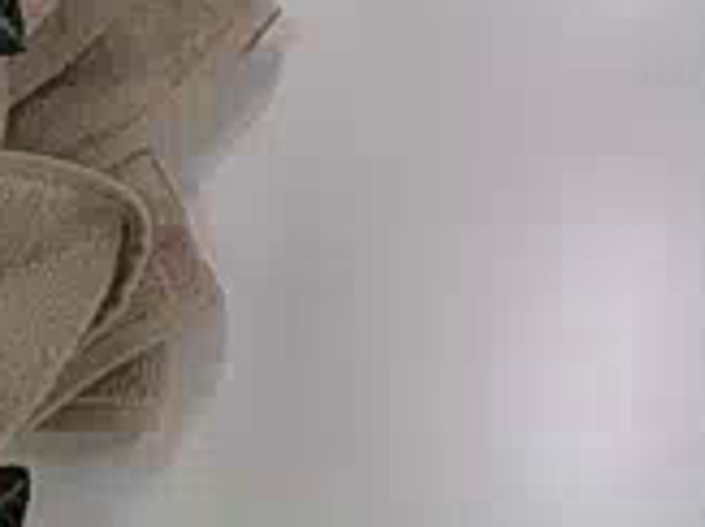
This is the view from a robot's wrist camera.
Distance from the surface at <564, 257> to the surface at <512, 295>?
It comes to 1.5 in.
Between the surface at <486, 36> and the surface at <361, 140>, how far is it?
I get 4.1 in.
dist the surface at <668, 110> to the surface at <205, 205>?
Around 10.2 in.
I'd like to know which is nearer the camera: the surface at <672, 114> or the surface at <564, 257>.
It looks like the surface at <564, 257> is nearer.
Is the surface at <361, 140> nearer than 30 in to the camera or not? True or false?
true
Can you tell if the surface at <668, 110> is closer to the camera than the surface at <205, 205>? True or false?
false
